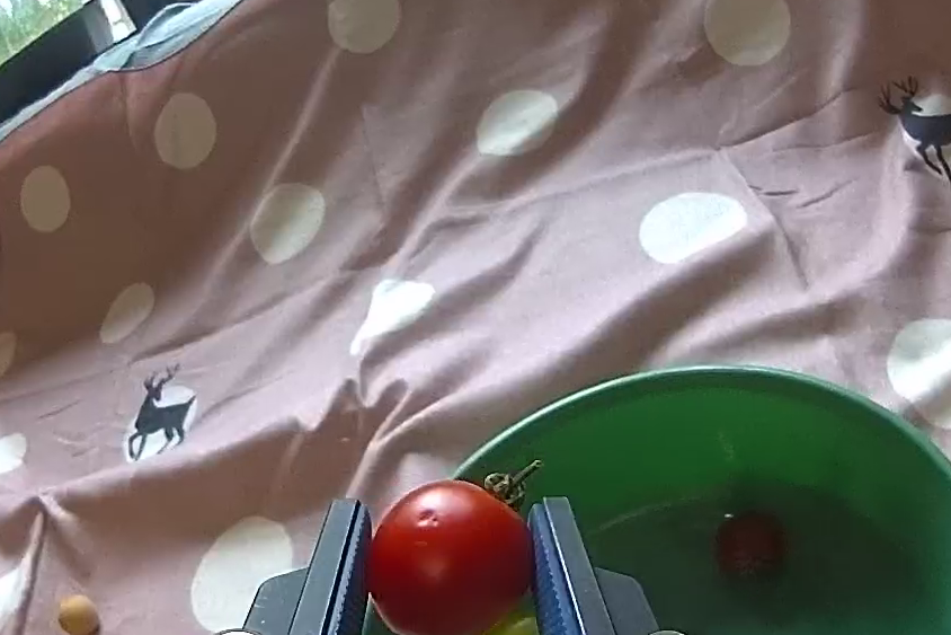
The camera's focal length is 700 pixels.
the small red tomato at (x=451, y=565) distance from viewpoint: 111 mm
width of the small red tomato at (x=451, y=565): 30 mm
the small red tomato at (x=451, y=565) distance from the bowl at (x=895, y=581): 190 mm
the bowl at (x=895, y=581) camera distance: 202 mm
